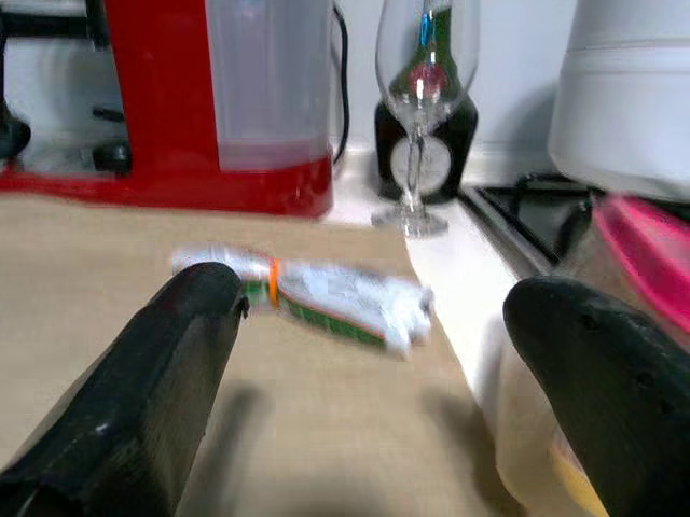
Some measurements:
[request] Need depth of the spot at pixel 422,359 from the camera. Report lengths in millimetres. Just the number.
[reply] 186
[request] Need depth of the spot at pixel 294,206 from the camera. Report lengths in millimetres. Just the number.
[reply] 344
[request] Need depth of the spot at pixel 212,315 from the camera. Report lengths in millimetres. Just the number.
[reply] 80
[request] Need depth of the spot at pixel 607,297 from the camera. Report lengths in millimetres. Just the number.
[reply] 78
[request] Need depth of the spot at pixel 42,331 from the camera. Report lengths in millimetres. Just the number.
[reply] 197
